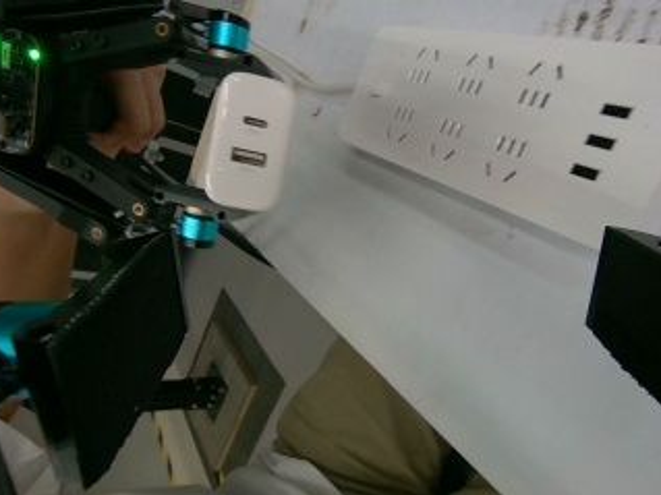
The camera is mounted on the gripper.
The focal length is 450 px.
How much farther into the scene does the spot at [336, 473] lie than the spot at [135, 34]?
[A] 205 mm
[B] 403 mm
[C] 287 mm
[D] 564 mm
[C] 287 mm
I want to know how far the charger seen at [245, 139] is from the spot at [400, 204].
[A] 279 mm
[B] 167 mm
[B] 167 mm
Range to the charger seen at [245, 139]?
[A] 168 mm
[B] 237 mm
[A] 168 mm
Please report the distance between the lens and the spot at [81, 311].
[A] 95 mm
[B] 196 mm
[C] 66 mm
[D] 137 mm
[C] 66 mm
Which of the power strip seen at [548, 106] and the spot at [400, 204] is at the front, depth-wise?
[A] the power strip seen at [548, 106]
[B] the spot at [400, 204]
[A] the power strip seen at [548, 106]
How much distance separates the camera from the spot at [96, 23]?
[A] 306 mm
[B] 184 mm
[B] 184 mm
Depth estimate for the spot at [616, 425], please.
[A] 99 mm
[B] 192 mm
[B] 192 mm
